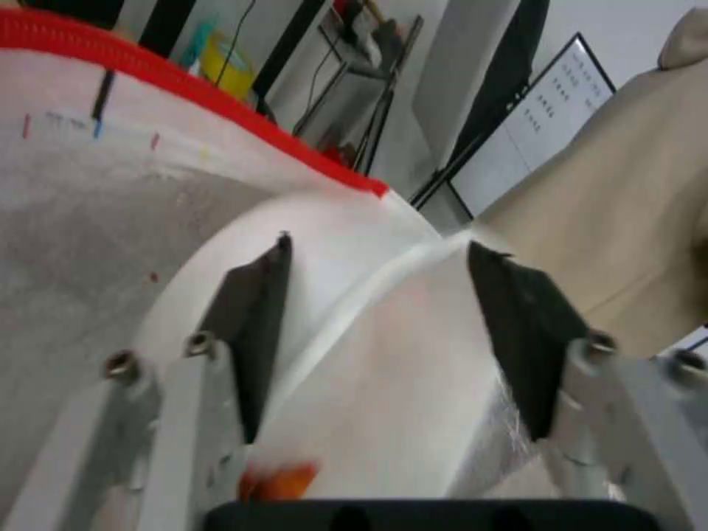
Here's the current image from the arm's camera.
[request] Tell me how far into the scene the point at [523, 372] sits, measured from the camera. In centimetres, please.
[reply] The depth is 9.9cm.
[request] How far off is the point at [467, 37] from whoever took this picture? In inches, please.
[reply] Roughly 53.4in from the viewpoint.
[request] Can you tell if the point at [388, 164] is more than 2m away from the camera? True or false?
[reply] true
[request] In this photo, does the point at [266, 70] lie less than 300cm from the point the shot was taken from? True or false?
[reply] true
